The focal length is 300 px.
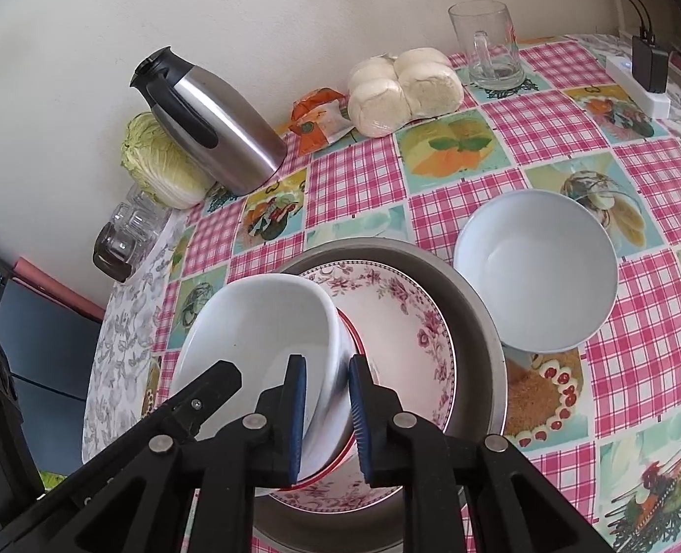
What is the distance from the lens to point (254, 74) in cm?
45.4

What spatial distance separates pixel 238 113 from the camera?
1.231 feet

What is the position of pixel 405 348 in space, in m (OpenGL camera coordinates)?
(0.044, -0.048, -0.198)

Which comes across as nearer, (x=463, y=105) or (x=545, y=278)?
(x=545, y=278)

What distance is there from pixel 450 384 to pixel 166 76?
456 mm

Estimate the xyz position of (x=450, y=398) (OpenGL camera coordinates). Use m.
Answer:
(0.059, -0.064, -0.145)

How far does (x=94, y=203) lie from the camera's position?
679 millimetres

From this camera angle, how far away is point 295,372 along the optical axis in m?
0.105

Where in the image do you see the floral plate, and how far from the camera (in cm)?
(402,332), 20.3 cm

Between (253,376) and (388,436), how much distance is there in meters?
0.119

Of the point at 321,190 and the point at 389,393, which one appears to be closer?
the point at 389,393

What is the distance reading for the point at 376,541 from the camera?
4.77 inches

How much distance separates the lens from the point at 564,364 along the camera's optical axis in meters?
0.165

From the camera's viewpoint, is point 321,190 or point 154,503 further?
point 321,190

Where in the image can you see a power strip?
(656, 104)

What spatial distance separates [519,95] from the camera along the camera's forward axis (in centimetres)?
28.7

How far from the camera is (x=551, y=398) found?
0.159m

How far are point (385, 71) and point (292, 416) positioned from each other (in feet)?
1.290

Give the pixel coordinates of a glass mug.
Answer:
[486,46]

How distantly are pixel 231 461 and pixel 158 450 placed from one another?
20mm
